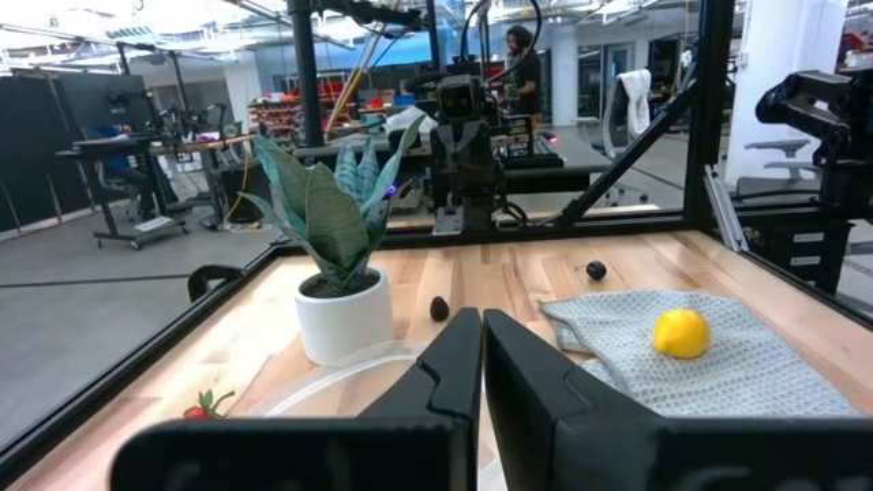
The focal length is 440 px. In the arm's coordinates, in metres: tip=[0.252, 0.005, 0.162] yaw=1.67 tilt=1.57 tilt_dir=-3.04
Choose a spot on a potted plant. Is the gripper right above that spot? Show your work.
Potted plant: at (334, 205)
Going straight down, the gripper lands: below the picture
Error right in the picture ≈ -0.105 m
Error up in the picture ≈ 0.273 m
Picture right, in the arm's axes = (cos(yaw), sin(yaw)) = (cos(1.67), sin(1.67)) = (-0.099, 0.995)
Picture up, in the arm's axes = (-sin(yaw), cos(yaw)) = (-0.995, -0.099)
Move = error right * picture right + error up * picture up = -0.105 * (-0.099, 0.995) + 0.273 * (-0.995, -0.099) = (-0.261, -0.132) m
New position = tip + move = (0.252, 0.005) + (-0.261, -0.132) = (-0.009, -0.127) m
Length of the move = sqrt((-0.261)^2 + (-0.132)^2) = 0.292 m
Lined up (within 0.02 m)? 0.292 >= 0.02, so no
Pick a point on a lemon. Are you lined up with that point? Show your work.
Lemon: at (679, 326)
Going straight down, the gripper lands: below the picture
Error right in the picture ≈ 0.180 m
Error up in the picture ≈ 0.232 m
Picture right, in the arm's axes = (cos(yaw), sin(yaw)) = (cos(1.67), sin(1.67)) = (-0.099, 0.995)
Picture up, in the arm's axes = (-sin(yaw), cos(yaw)) = (-0.995, -0.099)
Move = error right * picture right + error up * picture up = 0.180 * (-0.099, 0.995) + 0.232 * (-0.995, -0.099) = (-0.249, 0.156) m
New position = tip + move = (0.252, 0.005) + (-0.249, 0.156) = (0.003, 0.161) m
Length of the move = sqrt((-0.249)^2 + 0.156^2) = 0.294 m
Lined up (within 0.02 m)? 0.294 >= 0.02, so no
